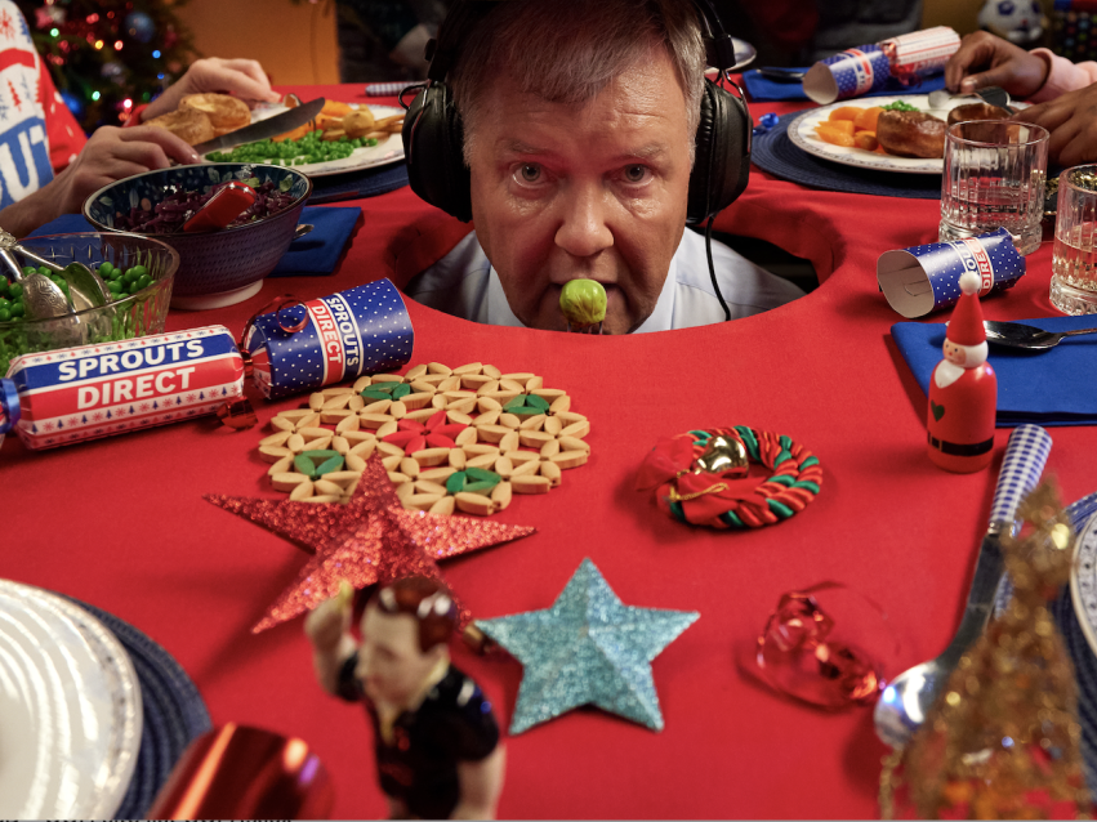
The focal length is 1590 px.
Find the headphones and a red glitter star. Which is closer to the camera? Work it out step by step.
Headphones: pixel (449, 126), depth ~ 100.5 cm
Red glitter star: pixel (362, 540), depth ~ 68.4 cm
Comparison: 68.4 < 100.5
Answer: red glitter star
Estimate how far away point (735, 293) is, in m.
1.22
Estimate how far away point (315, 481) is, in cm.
74.6
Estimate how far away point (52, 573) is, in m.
0.70
